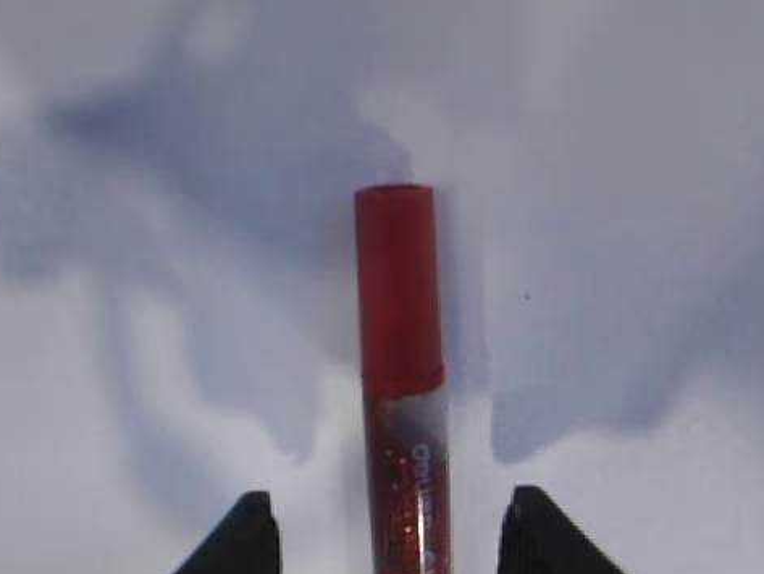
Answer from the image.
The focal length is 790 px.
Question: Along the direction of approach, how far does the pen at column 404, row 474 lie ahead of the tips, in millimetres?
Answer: Only counting the approach direction, the pen at column 404, row 474 is forward of the fingertip plane by 12 millimetres.

